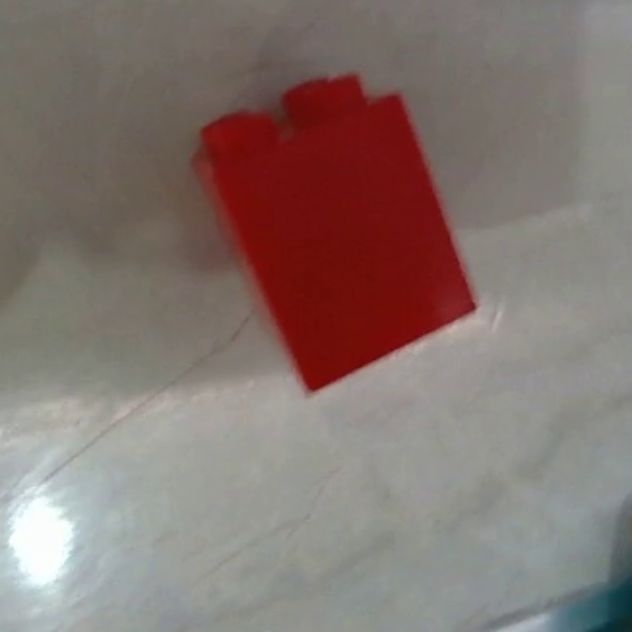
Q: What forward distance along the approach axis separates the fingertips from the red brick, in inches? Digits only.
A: 1.5
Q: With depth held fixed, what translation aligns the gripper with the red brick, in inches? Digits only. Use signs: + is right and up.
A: (0.2, 0.7)
